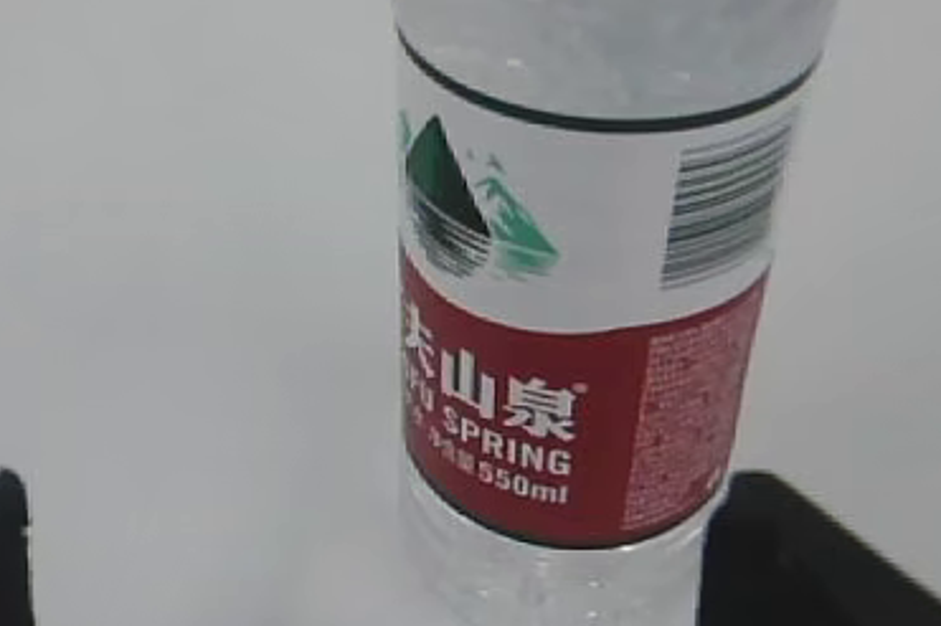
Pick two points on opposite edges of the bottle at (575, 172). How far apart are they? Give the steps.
Physical size ≈ 5.5 cm
Opposite edges: (402, 172), (782, 172)
Apparent size = 782 − 402 = 380 px
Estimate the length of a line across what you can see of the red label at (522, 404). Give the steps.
Physical size ≈ 5.7 cm
Opposite edges: (404, 398), (736, 417)
Apparent size = √((736 − 404)² + (417 − 398)²) = 333 px
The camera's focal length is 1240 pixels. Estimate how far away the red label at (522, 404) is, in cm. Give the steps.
Depth = focal length × physical size / apparent size = 1240 × 5.7 / 333 = 21.2 cm
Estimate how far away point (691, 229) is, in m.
0.175
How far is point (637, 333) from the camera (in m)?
0.187
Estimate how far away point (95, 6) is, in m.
0.450
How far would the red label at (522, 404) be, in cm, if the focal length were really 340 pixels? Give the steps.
Depth = focal length × physical size / apparent size = 340 × 5.7 / 333 = 5.8 cm
